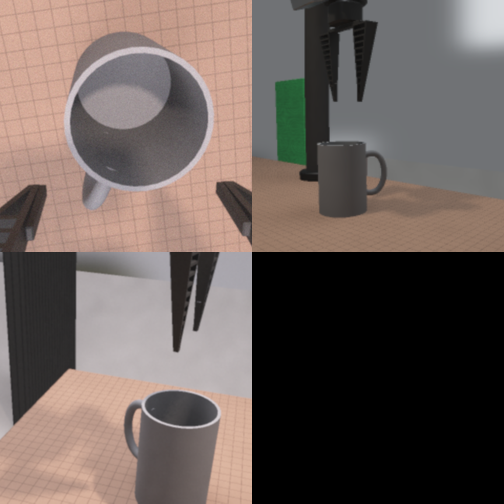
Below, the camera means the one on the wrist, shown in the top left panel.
Measured in 3D, the distance from the mug near 134,116 to point 26,56 is 9.5 centimeters.
From the viewpoint of this photo, the mug near 134,116 is 32.2 centimeters away.
The range from the camera to point 46,51 is 30.5 centimeters.
